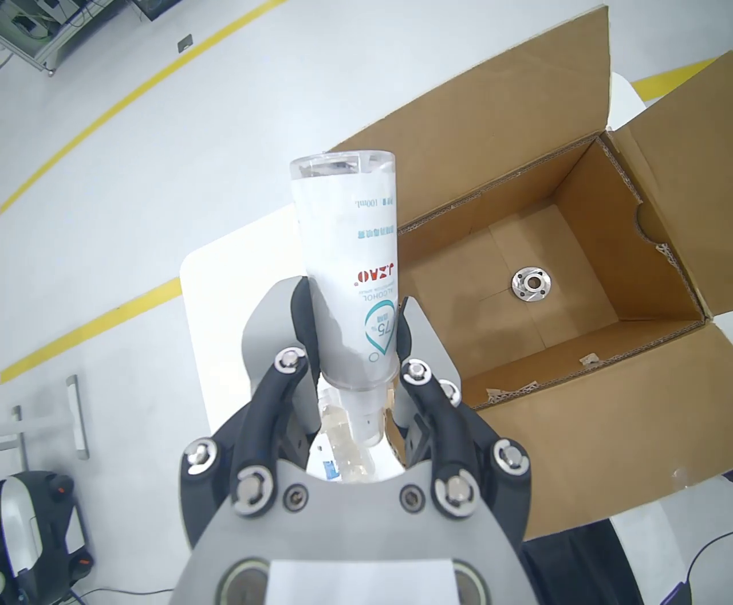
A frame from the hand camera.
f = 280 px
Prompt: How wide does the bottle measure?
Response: 35 millimetres

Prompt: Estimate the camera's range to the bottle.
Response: 97 millimetres

